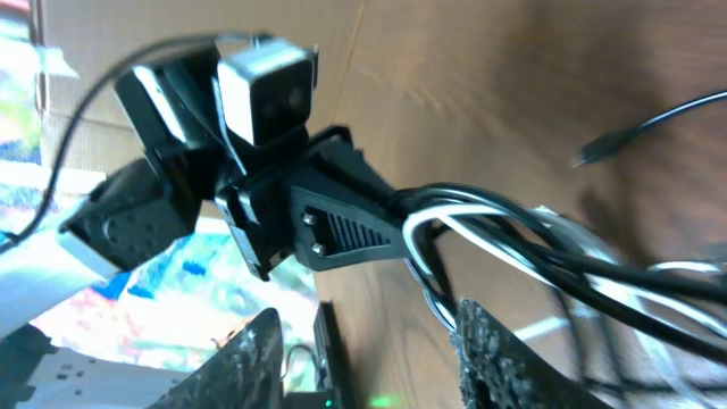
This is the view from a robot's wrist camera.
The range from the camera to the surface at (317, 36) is 81.5 centimeters.
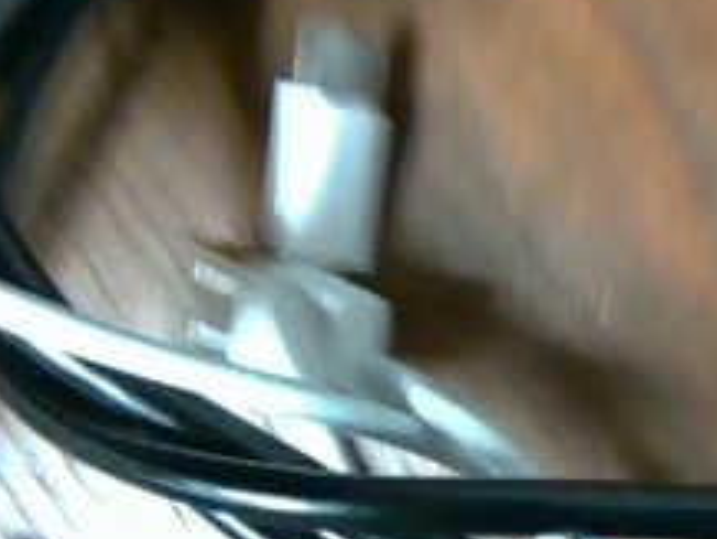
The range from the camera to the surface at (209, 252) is 12.3 centimeters.
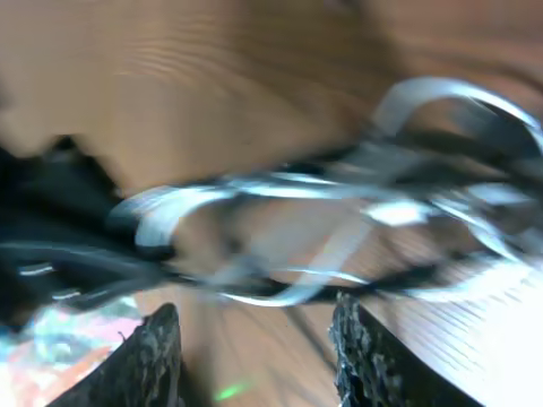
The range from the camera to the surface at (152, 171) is 54.8 centimeters.
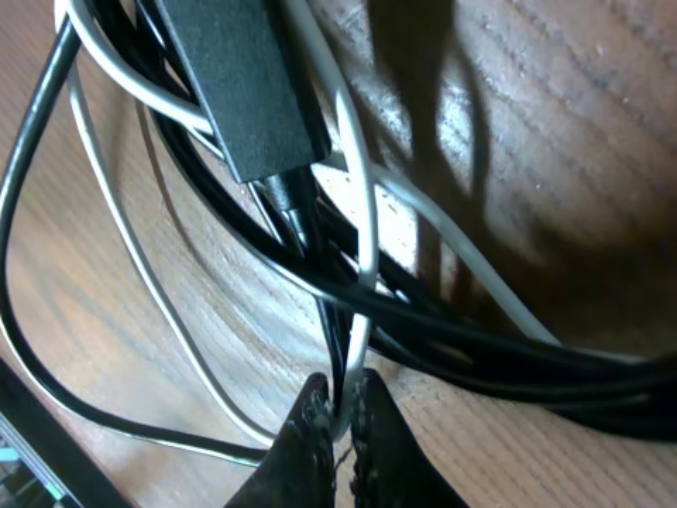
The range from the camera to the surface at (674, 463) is 8.1 centimeters.
